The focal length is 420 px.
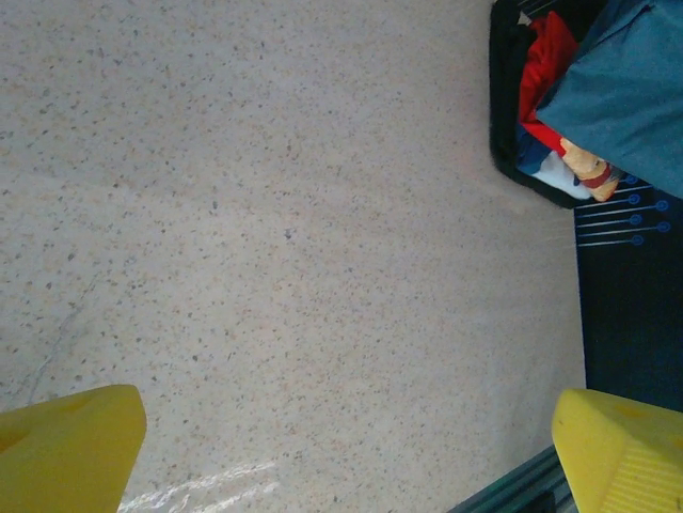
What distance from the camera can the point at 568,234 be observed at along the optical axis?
0.744 metres

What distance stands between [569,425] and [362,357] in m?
0.296

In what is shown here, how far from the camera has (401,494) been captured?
39.6cm

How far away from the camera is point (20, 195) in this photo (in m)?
0.219

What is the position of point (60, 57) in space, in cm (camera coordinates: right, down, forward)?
(-16.2, -11.4, 23.7)

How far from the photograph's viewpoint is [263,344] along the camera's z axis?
1.016ft

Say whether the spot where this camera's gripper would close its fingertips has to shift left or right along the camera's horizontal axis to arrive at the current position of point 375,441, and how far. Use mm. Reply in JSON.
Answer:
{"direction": "right", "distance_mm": 30}

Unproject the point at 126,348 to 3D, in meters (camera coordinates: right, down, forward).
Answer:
(-0.129, 0.056, 0.247)

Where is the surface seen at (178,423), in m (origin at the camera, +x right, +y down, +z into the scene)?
(-0.104, 0.107, 0.264)

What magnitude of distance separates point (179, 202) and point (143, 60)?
3.71 inches

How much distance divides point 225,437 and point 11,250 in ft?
0.566

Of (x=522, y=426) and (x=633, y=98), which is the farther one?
(x=522, y=426)

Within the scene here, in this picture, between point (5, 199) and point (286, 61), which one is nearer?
point (5, 199)

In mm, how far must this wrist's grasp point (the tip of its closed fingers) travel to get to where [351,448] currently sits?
297

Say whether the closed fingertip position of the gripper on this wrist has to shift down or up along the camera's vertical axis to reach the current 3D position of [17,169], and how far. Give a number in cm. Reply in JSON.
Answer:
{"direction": "up", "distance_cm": 8.0}

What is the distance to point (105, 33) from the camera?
25.3cm

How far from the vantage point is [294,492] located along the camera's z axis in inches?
12.47

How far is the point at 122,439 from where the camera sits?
0.086 metres

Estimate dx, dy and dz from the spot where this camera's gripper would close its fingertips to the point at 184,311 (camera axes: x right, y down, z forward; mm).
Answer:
(-105, 2, 179)

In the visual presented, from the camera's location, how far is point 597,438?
7.8 centimetres

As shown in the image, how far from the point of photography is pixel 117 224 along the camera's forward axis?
0.819 feet

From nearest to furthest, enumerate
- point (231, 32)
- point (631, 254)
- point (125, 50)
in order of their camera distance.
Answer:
1. point (125, 50)
2. point (231, 32)
3. point (631, 254)

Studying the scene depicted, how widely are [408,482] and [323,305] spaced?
0.204 metres

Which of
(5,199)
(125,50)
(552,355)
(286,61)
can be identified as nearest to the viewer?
(5,199)

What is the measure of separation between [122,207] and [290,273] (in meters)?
0.130

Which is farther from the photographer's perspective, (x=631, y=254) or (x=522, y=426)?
(x=631, y=254)

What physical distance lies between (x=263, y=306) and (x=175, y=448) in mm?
109
